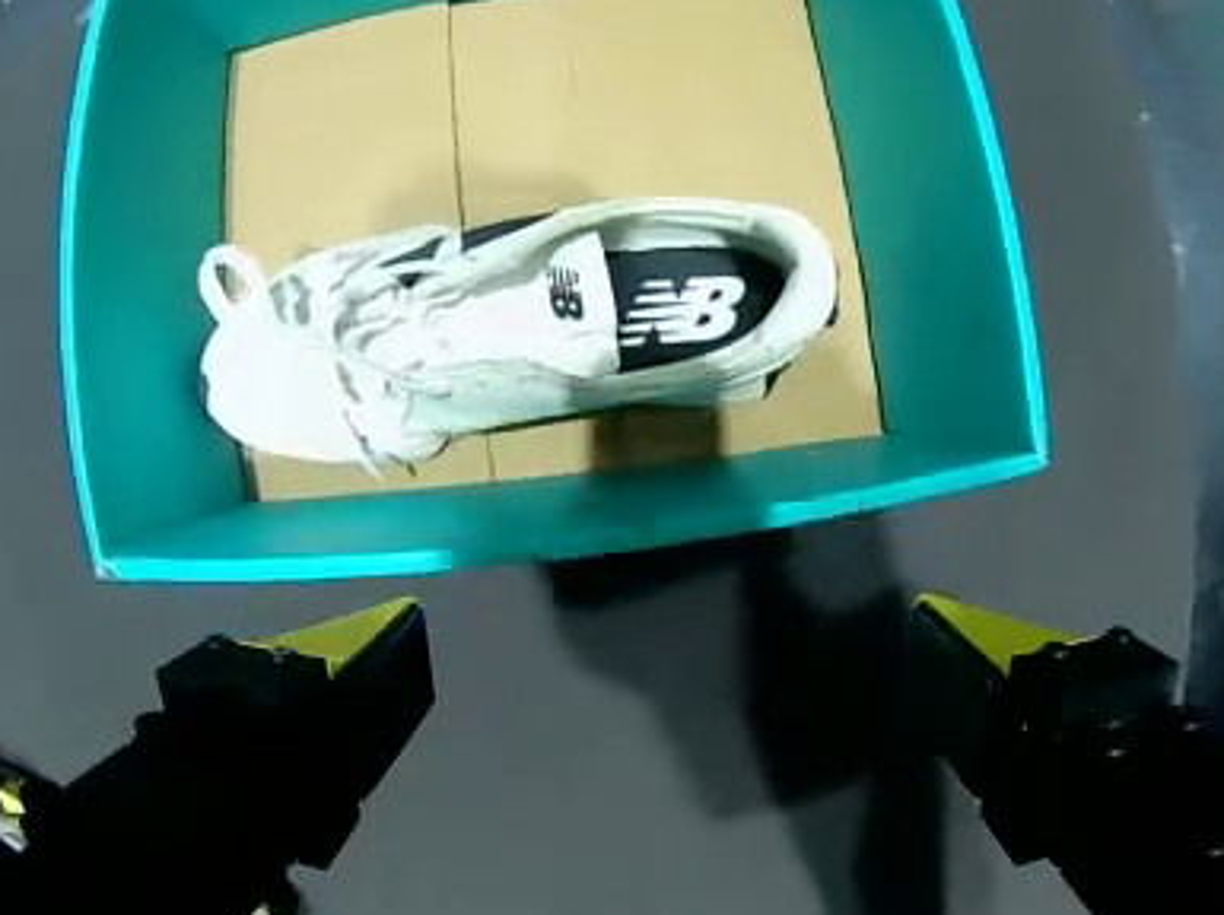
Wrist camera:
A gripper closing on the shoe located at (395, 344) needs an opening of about 0.074 m.
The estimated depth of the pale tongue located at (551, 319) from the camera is 0.242 m.
